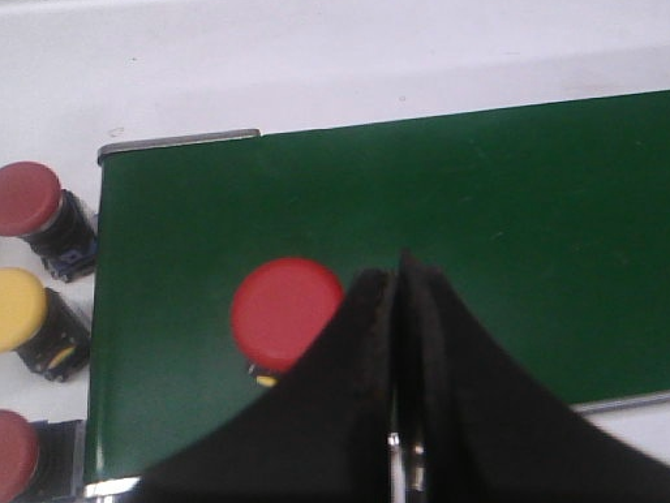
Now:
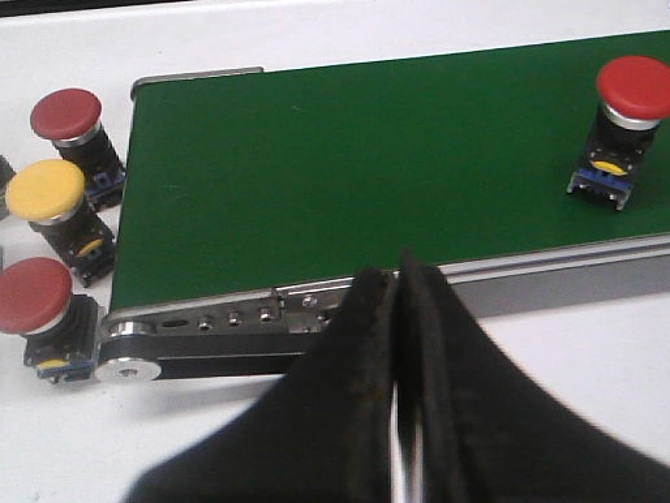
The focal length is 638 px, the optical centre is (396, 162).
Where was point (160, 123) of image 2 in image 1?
[133, 212]
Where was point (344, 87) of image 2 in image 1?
[355, 162]
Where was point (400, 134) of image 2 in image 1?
[423, 234]
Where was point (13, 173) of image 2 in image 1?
out of view
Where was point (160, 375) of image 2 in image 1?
out of view
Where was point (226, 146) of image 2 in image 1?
[213, 248]
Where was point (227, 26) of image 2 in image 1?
[213, 22]
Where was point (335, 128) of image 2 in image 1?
[344, 222]
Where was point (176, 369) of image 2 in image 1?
out of view
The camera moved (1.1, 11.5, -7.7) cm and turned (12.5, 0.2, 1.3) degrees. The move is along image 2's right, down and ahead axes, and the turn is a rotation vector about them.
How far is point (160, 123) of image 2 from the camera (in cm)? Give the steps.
Same point in image 1: (133, 212)
Lens distortion: small
Without the rotation = (133, 212) rotated by (-12.5, -0.2, -1.3) degrees = (122, 363)
Parallax in y = 363 - 123 = 240 px
Pixels from centre = 363 - 162 = 201 px
Depth = (focal length * move down - pixels from centre * move ahead) / parallax = (638 * 11.5 - 201 * (-7.7)) / 240 = (7337 - (-1547.7)) / 240 = 8884.7 / 240 = 37.0 cm
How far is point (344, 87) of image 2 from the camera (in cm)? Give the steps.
Same point in image 1: (355, 162)
Lens distortion: small
Without the rotation = (355, 162) rotated by (-12.5, -0.2, -1.3) degrees = (353, 304)
Parallax in y = 304 - 87 = 217 px
Pixels from centre = 304 - 162 = 142 px
Depth = (focal length * move down - pixels from centre * move ahead) / parallax = (638 * 11.5 - 142 * (-7.7)) / 217 = (7337 - (-1093.4)) / 217 = 8430.4 / 217 = 38.8 cm
